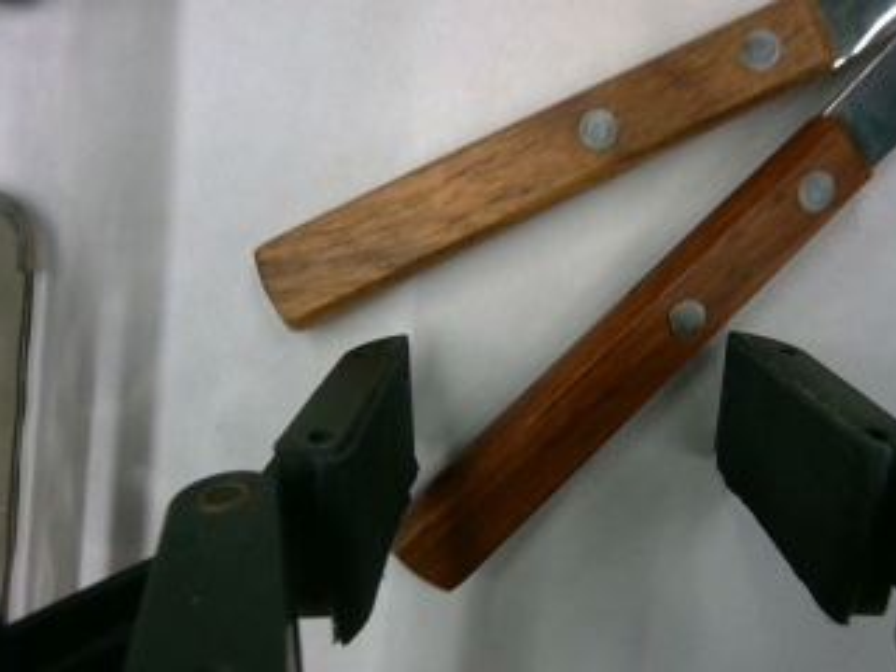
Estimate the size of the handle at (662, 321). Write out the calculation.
Real size ~ 9.8 cm
Opposite edges: (410, 568), (850, 140)
Apparent size = sqrt((850 - 410)**2 + (568 - 140)**2) = 614 px
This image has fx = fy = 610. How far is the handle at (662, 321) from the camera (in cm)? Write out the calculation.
Distance from the camera = focal length * real size / apparent size = 610 * 9.8 / 614 = 9.7 cm
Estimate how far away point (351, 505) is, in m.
0.066
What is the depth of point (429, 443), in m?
0.111
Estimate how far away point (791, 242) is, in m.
0.095
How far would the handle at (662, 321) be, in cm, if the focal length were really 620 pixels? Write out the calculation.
Distance from the camera = focal length * real size / apparent size = 620 * 9.8 / 614 = 9.9 cm
